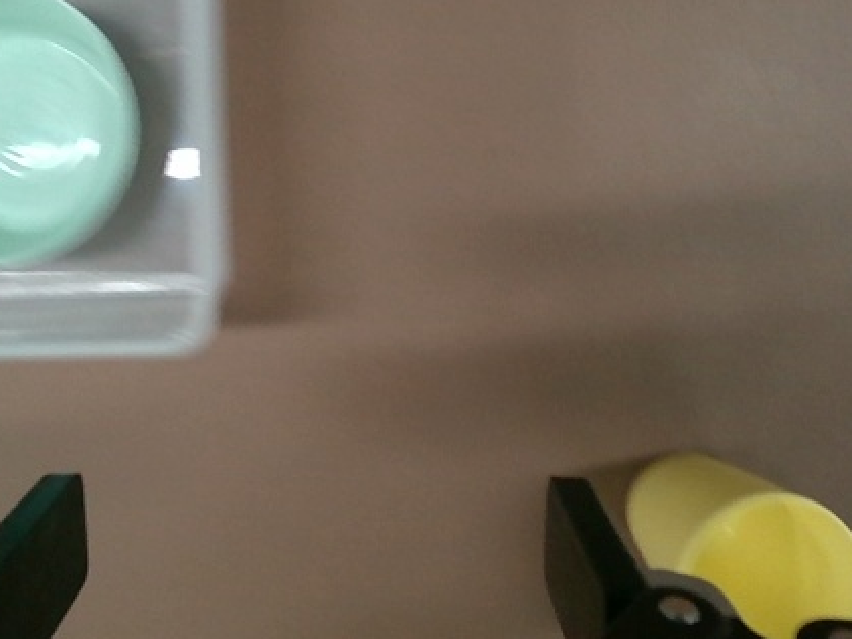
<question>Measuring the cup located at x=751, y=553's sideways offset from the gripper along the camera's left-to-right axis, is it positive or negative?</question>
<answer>Positive.</answer>
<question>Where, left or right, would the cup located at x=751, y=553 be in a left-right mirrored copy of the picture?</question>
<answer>Left.</answer>
